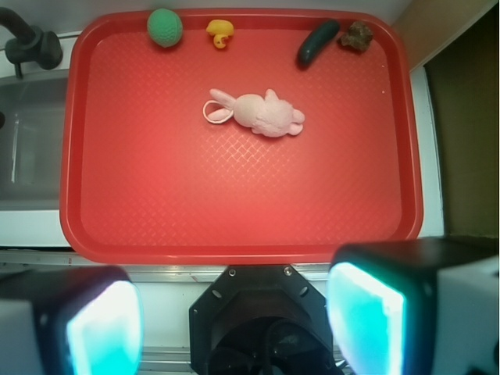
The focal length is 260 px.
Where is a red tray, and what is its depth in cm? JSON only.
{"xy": [235, 251], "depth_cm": 28.2}
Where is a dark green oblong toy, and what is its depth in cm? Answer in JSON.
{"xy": [316, 44], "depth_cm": 29.6}
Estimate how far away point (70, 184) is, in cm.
28.5
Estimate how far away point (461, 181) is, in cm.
28.1
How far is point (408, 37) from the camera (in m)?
0.295
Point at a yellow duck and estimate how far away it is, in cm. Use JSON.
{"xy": [220, 32], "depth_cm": 30.2}
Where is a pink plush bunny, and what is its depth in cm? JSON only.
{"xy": [258, 113], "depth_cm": 27.2}
